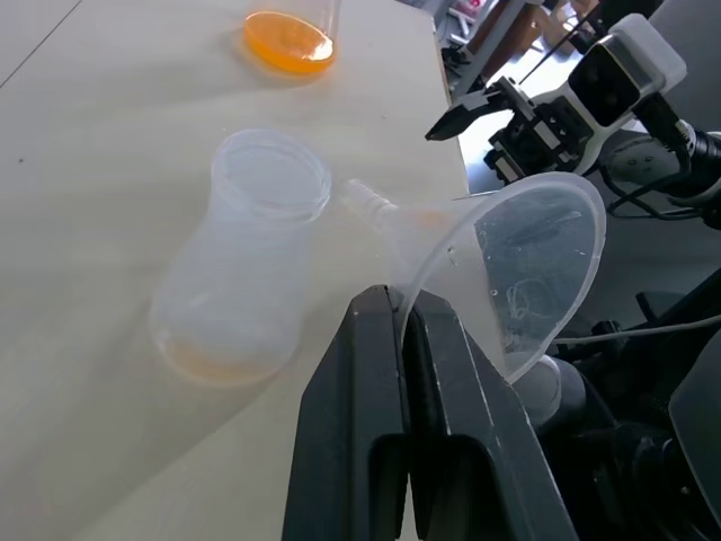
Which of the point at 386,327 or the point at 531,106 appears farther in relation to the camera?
the point at 531,106

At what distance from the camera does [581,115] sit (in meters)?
0.25

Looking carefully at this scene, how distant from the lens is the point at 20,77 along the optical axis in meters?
0.30

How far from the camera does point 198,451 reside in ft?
0.69

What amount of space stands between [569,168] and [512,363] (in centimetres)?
18.1

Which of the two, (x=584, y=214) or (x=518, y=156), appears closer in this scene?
(x=584, y=214)

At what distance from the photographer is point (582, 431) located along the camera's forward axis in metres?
0.43

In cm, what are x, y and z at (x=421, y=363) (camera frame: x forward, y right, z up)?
(6.7, 0.9, -1.4)

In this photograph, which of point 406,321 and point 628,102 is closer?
point 406,321

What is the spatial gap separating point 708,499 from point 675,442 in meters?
0.05

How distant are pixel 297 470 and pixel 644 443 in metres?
0.42

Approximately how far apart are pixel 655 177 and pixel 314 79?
0.31 metres

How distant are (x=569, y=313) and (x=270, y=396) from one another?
0.16 meters

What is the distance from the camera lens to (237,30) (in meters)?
0.43

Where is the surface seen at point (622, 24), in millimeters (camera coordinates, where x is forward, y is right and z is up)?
(235, 141, 133)

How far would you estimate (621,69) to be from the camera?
229 millimetres

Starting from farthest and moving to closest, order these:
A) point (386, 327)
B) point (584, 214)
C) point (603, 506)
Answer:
1. point (603, 506)
2. point (584, 214)
3. point (386, 327)

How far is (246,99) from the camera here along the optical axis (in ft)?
1.25

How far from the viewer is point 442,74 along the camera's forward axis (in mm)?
544

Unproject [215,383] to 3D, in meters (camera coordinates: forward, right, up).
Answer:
(0.232, -0.075, -0.059)

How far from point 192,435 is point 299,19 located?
442 mm

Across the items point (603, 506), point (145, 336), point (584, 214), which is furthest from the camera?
point (603, 506)

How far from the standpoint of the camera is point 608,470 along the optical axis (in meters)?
0.38
